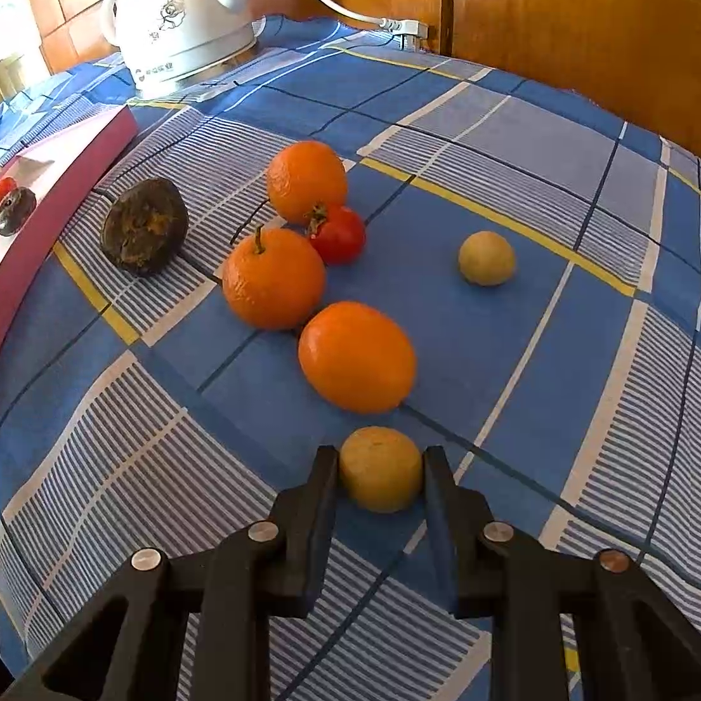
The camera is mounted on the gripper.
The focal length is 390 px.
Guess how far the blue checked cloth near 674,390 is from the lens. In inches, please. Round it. 5 in
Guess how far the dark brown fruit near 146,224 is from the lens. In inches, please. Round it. 6 in
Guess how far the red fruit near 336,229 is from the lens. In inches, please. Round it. 6 in
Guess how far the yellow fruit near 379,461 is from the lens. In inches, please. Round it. 4 in
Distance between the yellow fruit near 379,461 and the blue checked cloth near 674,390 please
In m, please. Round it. 0.13 m
